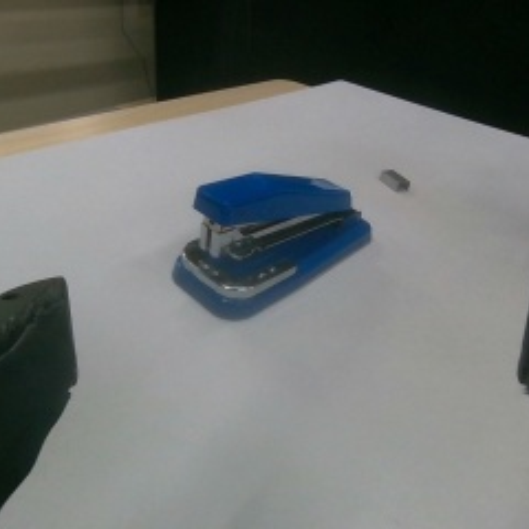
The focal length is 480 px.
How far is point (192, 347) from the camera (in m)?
0.23
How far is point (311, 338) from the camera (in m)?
0.24
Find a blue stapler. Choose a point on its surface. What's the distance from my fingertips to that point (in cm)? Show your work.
Where the fingertips would meet: at (287, 296), depth: about 11.4 cm
Blue stapler: at (283, 225), depth: about 27.7 cm
Forward = object depth - fingertip depth = 27.7 - 11.4 = 16.3 cm
Right of the fingertips: about 1.1 cm
Down from the fingertips: about -3.0 cm
Total distance = sqrt(forward^2 + right^2 + down^2) = sqrt(16.3^2 + 1.1^2 + (-3.0)^2) = 16.6 cm
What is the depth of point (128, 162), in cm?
39.1
